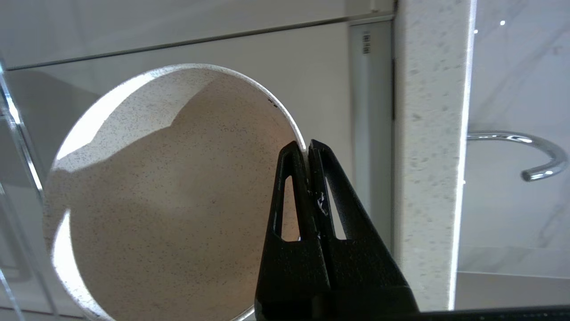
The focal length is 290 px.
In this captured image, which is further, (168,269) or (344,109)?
(344,109)

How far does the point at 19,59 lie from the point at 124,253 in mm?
262

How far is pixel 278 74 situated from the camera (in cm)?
24.2

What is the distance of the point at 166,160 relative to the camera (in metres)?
0.182

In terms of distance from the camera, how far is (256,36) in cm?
23.6

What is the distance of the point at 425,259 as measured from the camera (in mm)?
233

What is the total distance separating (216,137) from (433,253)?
7.49 inches

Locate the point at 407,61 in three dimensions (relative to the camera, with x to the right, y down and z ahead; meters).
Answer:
(0.084, -0.070, 0.197)

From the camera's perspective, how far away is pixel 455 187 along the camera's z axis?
0.212 meters

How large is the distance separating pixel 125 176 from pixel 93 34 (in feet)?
0.571

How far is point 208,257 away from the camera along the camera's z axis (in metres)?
0.178

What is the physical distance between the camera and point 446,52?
0.621 feet

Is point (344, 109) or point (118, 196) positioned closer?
point (118, 196)

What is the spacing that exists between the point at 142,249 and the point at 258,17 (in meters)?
0.189

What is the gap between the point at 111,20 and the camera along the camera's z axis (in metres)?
0.257

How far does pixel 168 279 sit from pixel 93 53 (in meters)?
0.230

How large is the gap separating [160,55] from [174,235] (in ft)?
0.550

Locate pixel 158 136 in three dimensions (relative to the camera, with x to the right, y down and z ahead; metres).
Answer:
(-0.077, -0.017, 0.177)

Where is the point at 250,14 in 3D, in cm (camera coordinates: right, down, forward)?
(-2.8, -11.9, 23.0)

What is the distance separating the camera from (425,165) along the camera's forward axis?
213 mm
